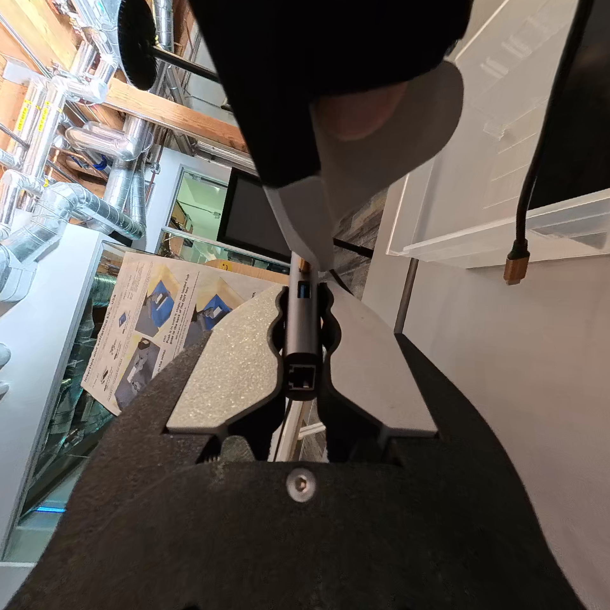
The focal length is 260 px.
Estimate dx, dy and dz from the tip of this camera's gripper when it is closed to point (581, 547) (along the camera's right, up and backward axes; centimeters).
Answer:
(17.8, -16.4, -2.0)

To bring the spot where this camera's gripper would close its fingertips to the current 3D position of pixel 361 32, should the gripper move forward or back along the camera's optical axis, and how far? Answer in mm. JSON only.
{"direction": "back", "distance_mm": 97}

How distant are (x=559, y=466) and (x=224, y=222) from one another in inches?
36.53

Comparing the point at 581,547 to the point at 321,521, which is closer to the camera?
the point at 321,521

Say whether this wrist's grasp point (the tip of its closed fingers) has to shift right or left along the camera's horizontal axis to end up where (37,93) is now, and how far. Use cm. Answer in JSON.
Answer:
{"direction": "left", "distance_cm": 222.6}

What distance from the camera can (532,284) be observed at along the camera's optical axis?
23.6 cm

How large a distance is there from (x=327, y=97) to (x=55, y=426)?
4.212 m

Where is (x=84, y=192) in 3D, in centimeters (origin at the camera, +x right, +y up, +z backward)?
(-195.7, 100.3, -227.3)

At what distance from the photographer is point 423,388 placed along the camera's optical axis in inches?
2.91

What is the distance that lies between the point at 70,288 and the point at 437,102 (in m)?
3.087

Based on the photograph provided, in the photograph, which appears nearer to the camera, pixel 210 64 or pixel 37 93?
pixel 37 93

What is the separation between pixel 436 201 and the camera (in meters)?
0.307

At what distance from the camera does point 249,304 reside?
0.109 meters

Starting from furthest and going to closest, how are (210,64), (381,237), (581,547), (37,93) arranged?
(210,64), (37,93), (381,237), (581,547)

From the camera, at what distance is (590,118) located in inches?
6.92

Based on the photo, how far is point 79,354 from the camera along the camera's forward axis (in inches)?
119.65

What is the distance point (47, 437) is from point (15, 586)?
121.2 centimetres

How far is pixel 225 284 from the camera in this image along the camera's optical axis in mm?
413

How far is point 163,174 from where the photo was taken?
367.7 centimetres

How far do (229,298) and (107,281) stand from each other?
3.958 m

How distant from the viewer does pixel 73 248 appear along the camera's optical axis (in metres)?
2.297

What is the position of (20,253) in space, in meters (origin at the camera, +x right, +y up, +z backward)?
(-2.267, 0.414, -2.039)

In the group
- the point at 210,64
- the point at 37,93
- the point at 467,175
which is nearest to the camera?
the point at 467,175

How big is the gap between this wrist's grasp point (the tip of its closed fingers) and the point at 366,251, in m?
0.910

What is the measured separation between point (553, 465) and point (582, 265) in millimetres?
155

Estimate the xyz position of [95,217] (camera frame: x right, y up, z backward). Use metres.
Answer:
(-2.059, 0.857, -2.515)

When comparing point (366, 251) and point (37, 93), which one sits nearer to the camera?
point (366, 251)
